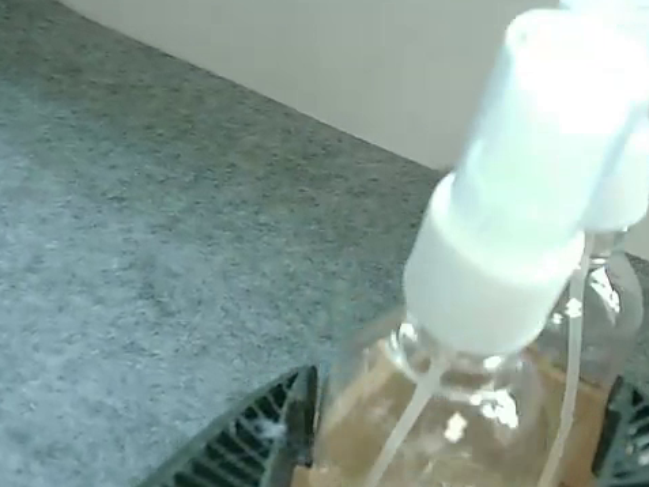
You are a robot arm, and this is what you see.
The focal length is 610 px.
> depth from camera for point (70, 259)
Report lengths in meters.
0.266 m
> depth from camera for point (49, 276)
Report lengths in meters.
0.256 m
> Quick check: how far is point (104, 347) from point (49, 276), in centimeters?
4.8 cm
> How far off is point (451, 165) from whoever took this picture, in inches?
14.4 in
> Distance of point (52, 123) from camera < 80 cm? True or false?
True
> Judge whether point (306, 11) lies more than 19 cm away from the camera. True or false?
True
